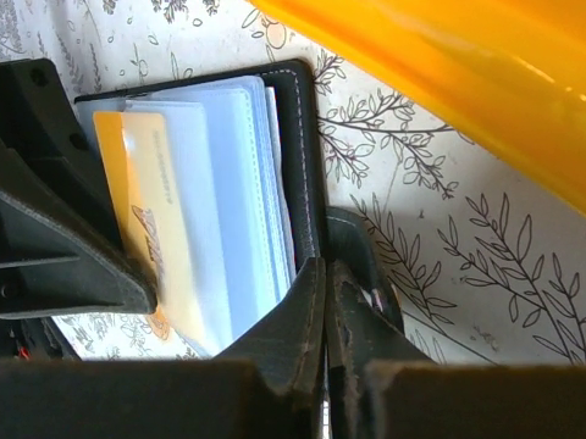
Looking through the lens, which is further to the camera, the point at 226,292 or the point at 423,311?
the point at 226,292

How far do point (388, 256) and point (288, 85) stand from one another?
0.177 ft

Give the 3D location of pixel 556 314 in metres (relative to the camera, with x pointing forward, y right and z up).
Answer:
(0.106, 0.055, -0.020)

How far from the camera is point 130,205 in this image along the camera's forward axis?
0.209 metres

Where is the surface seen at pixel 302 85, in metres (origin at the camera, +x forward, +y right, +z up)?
(0.143, 0.003, 0.036)

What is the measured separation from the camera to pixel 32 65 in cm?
24.0

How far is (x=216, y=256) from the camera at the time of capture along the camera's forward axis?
0.179 meters

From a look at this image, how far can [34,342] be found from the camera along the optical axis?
0.448 m

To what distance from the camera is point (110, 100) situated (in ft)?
0.738

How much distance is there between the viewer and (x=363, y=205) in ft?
0.462

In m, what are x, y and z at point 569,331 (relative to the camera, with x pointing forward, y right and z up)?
(0.105, 0.057, -0.023)

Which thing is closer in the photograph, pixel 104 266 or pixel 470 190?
pixel 470 190

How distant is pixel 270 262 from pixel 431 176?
60 millimetres

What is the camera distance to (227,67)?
17.2 cm

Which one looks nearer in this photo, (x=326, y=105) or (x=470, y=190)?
(x=470, y=190)

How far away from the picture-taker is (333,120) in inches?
5.58

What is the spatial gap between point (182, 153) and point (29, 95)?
102 mm

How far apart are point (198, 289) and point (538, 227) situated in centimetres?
12.4

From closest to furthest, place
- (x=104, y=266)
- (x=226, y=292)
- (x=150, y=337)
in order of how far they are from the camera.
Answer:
(x=226, y=292) → (x=104, y=266) → (x=150, y=337)

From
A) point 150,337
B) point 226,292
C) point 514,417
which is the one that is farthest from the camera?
point 150,337

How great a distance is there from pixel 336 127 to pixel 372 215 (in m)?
0.026

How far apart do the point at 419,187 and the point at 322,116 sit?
36mm

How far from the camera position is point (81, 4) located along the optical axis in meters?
0.246
